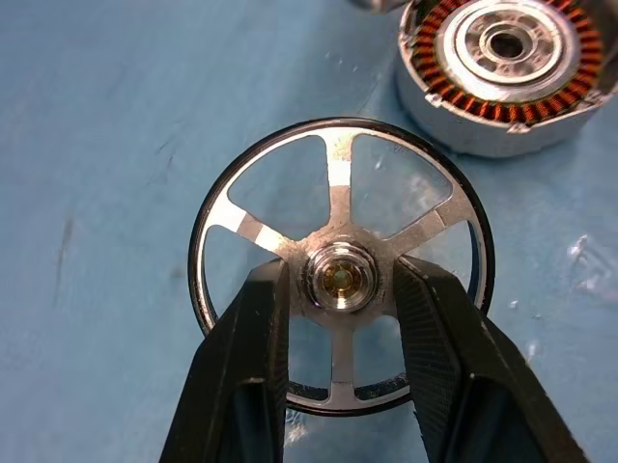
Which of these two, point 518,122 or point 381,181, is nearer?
point 518,122

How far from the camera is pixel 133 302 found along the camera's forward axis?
0.582ft

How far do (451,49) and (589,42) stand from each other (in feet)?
0.181

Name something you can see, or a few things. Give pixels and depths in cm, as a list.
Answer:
- spoked wheel [341, 268]: 10.0 cm

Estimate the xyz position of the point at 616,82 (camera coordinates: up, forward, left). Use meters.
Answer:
(0.060, 0.148, -0.122)

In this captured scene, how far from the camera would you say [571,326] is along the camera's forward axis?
0.490 feet

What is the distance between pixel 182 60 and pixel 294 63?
0.066 meters

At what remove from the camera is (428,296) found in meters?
0.077

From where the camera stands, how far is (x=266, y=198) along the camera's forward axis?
18.3 centimetres

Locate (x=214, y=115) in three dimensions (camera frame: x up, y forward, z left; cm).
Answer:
(6.4, 20.2, 5.0)

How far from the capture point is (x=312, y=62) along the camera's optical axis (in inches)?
8.00

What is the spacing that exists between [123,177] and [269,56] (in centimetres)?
10.3

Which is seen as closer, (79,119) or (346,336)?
(346,336)

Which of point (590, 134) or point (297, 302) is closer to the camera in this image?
point (297, 302)

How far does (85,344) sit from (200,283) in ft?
0.343

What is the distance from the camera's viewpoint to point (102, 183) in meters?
0.200

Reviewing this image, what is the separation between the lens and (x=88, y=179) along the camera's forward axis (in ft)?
0.662

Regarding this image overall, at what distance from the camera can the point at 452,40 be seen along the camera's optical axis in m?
0.165
